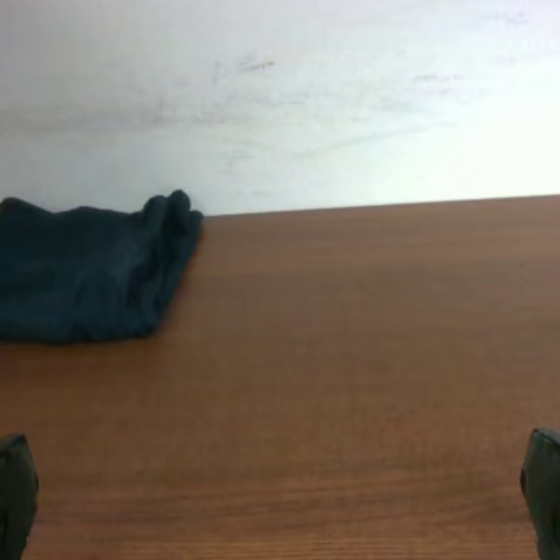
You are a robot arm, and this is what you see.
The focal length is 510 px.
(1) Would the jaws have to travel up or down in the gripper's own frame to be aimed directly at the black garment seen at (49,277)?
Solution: down
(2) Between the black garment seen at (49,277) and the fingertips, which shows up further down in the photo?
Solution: The fingertips
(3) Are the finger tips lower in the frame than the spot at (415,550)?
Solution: No
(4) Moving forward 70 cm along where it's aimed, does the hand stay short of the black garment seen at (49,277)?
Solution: No
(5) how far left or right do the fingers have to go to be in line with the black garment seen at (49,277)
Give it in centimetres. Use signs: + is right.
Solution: -22.2
